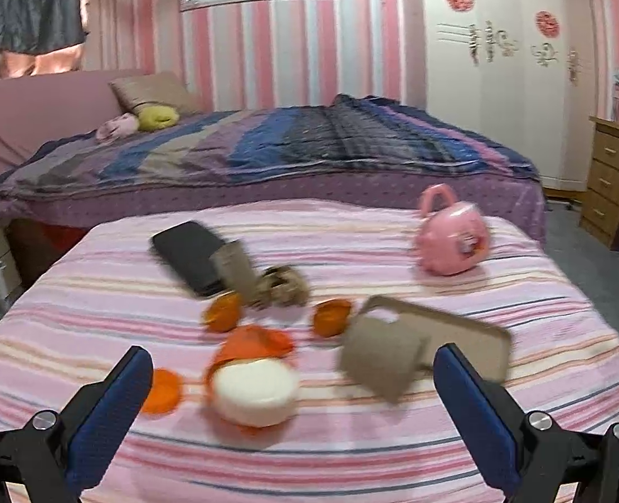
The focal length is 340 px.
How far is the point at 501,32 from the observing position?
69.86 inches

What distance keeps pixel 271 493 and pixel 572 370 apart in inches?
10.59

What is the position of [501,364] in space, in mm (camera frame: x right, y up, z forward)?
(164, -95, 249)

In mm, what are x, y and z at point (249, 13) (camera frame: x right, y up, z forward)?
(-469, 1972, 2328)

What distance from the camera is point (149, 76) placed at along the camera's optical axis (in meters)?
2.344

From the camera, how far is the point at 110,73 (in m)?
2.030

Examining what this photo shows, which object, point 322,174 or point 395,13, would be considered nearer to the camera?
point 322,174

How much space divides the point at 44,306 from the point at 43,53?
1.912 meters

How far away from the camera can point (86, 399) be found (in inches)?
2.71

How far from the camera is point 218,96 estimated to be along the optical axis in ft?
8.746

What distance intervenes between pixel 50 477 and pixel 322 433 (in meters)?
0.195

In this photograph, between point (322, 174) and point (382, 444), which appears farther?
point (322, 174)

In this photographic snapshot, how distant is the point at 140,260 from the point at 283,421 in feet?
0.993

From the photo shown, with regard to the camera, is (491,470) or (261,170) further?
(261,170)

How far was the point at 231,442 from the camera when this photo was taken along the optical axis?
20.1 cm

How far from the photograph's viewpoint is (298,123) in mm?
1449

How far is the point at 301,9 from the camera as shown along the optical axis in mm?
2309

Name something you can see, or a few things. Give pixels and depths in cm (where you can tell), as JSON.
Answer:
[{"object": "cardboard roll", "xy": [380, 359], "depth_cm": 23.1}, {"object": "pink striped bedspread", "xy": [291, 484], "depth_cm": 17.5}, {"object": "pink toy purse", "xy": [452, 239], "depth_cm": 35.4}, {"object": "black phone", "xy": [190, 255], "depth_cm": 40.4}, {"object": "tan phone case", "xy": [452, 339]}]
